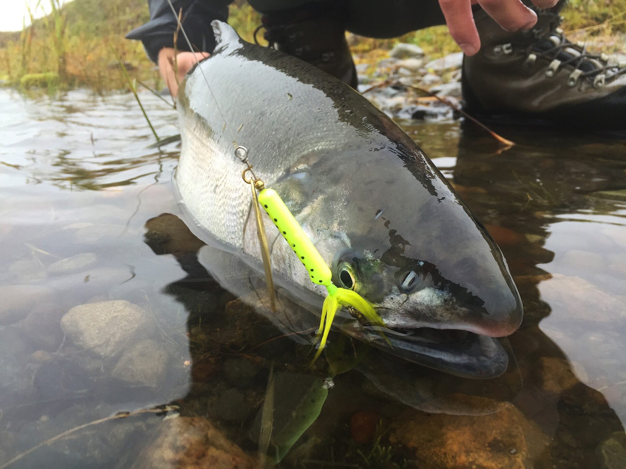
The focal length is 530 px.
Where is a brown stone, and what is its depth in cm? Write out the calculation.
Location: (170, 235)
Opposite edges: (145, 226), (201, 247)
Size in the image = √((201 - 145)² + (247 - 226)²) = 60 px
True size ≈ 6.1 cm
Distance from the camera = focal length × true size / size in the image = 530 × 6.1 / 60 = 53.9 cm
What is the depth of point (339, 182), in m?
0.39
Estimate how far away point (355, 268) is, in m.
0.36
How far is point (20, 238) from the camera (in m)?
0.53
